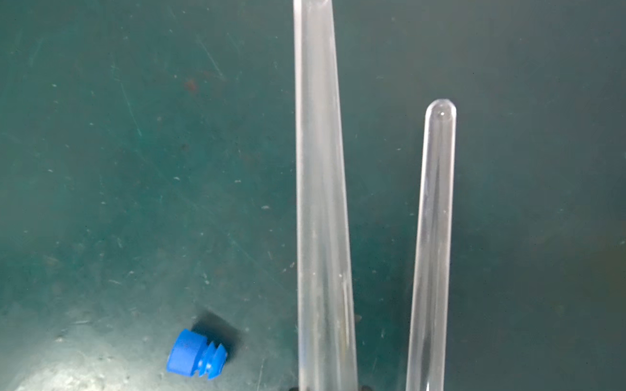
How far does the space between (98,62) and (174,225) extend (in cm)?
8.8

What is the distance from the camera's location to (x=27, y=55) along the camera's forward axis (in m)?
0.174

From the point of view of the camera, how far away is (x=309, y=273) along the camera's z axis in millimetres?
147

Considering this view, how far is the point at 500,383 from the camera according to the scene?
0.445 ft

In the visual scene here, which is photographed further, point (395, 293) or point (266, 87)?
point (266, 87)

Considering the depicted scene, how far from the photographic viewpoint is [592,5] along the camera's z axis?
0.566ft

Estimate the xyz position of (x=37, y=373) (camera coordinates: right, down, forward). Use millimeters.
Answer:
(-122, 74, 142)

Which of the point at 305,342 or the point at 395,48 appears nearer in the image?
the point at 305,342

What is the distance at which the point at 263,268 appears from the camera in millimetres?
149

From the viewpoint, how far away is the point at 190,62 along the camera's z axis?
0.561 feet

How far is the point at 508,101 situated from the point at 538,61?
0.088ft

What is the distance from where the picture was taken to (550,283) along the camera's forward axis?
0.144m

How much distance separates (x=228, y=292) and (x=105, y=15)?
14.7 cm

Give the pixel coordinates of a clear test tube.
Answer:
(320, 193)

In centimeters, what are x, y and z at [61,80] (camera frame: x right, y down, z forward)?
(-12.4, -5.3, 17.1)

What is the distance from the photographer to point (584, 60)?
166mm

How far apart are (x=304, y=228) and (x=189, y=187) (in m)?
0.059
